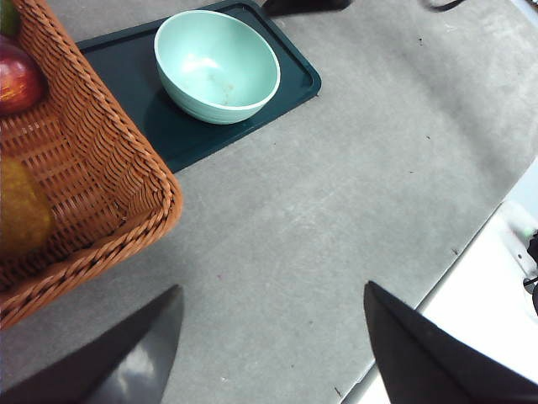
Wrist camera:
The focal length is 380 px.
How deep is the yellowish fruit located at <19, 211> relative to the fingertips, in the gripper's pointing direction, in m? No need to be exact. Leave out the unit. 0.13
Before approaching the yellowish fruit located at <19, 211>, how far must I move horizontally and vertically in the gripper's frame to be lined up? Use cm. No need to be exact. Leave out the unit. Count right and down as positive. [-17, 2]
